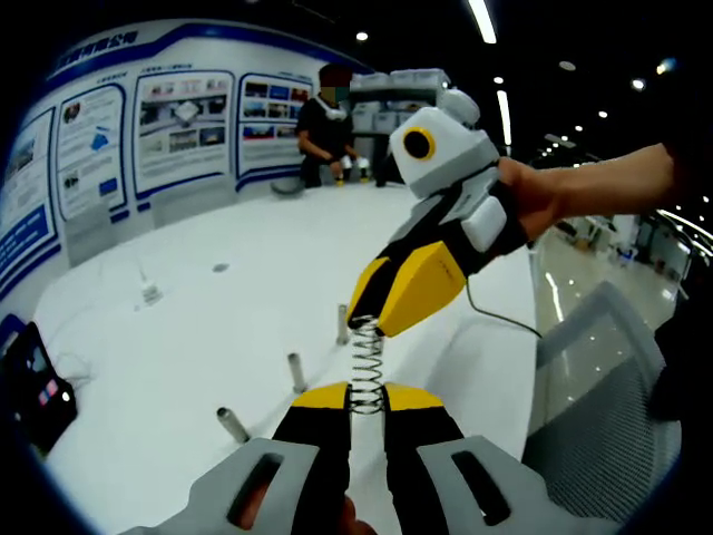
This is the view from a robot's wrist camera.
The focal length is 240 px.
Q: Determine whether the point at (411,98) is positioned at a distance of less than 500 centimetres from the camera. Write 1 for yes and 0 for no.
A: 1
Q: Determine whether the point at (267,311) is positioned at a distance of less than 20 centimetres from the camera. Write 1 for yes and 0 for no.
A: 0
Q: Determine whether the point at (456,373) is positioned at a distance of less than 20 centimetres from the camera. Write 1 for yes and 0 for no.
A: 0
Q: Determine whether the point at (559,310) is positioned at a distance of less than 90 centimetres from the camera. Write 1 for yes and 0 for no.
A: 0
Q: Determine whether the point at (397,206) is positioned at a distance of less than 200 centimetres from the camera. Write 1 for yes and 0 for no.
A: 1
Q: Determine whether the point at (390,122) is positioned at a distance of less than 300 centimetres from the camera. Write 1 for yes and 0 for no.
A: 1
